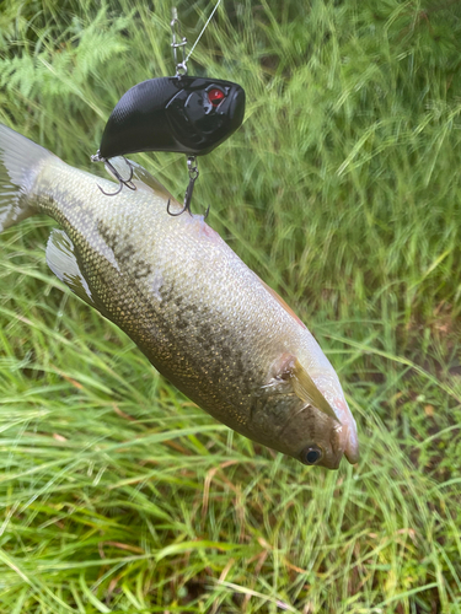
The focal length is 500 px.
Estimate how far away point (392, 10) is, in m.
0.342
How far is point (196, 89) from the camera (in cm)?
22.0
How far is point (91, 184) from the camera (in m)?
0.289
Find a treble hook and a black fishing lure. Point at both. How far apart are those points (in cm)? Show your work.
Treble hook: at (188, 190), depth ≈ 25.0 cm
Black fishing lure: at (172, 118), depth ≈ 22.2 cm
Difference across the image ≈ 2.6 cm
Depth difference = 25.0 - 22.2 = 2.8 cm
Straight-line distance = sqrt(difference across the image^2 + depth difference^2) = sqrt(2.6^2 + 2.8^2) = 3.8 cm
